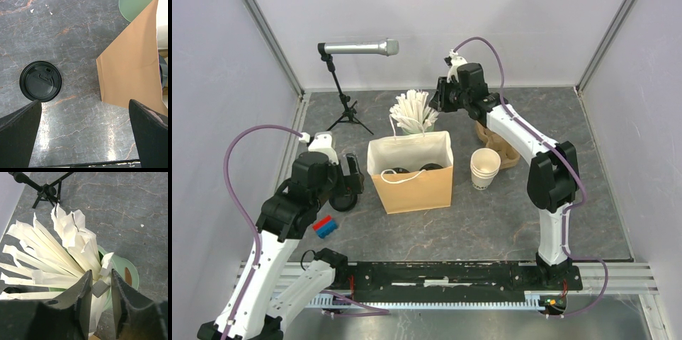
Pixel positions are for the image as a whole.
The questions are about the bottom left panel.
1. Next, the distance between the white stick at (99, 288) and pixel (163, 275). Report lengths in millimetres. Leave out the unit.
208
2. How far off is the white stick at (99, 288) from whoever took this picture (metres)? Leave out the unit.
0.142
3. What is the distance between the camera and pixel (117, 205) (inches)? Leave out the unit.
14.5
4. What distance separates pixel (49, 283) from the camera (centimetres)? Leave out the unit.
16.3
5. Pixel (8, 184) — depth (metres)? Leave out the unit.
0.610
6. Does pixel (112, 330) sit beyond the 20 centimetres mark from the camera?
Yes.
